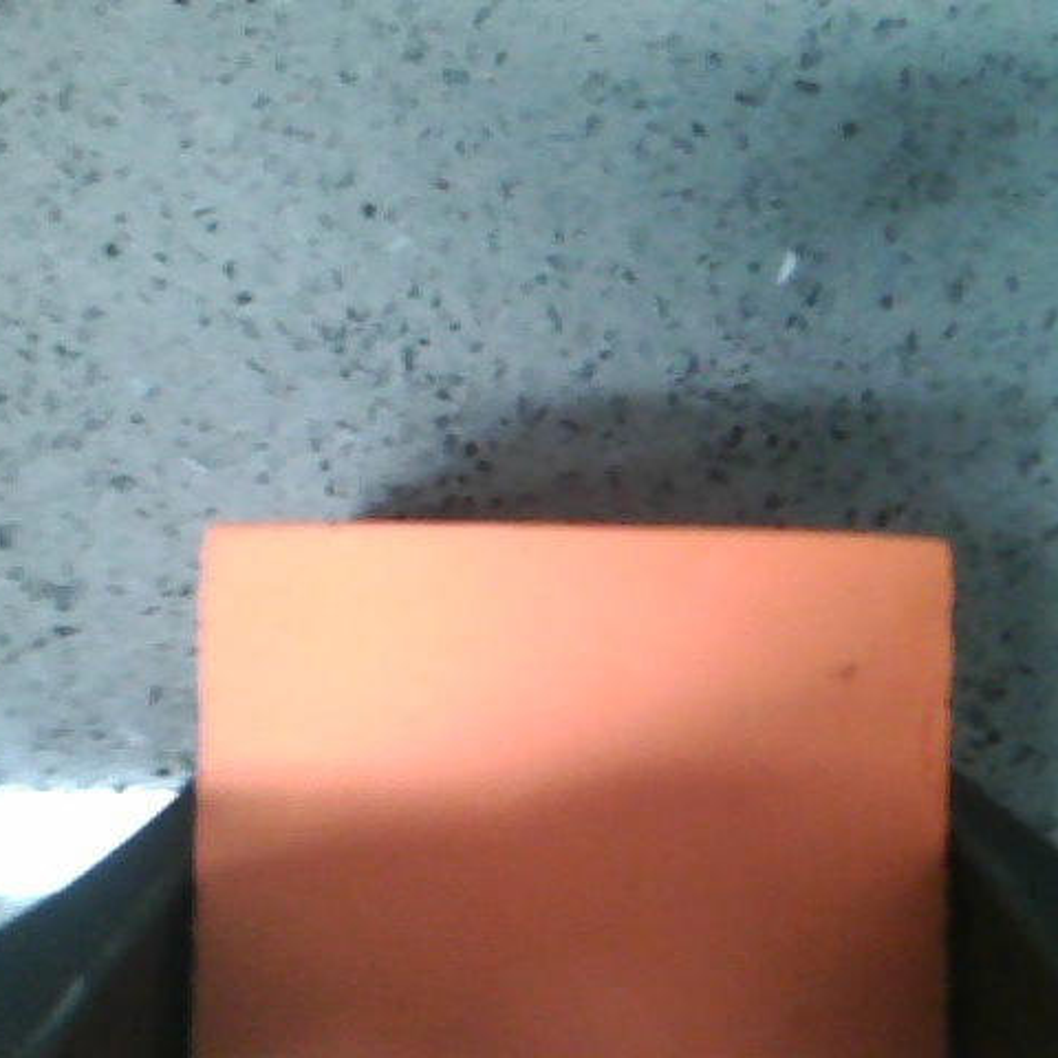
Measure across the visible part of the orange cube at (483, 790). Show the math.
Actual size ≈ 5.9 cm
Edges: (199, 790), (946, 790)
Size in pixels = 946 − 199 = 747 px
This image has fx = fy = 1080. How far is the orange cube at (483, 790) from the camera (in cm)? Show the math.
Distance = focal length × actual size ÷ size in pixels = 1080 × 5.9 ÷ 747 = 8.5 cm
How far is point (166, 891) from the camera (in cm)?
8.0
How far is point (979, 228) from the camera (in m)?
0.150
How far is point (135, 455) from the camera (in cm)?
14.7
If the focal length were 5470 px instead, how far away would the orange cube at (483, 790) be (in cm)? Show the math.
Distance = focal length × actual size ÷ size in pixels = 5470 × 5.9 ÷ 747 = 43.2 cm
